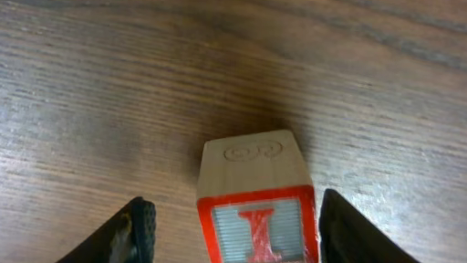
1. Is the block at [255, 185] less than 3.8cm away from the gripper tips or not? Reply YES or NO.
YES.
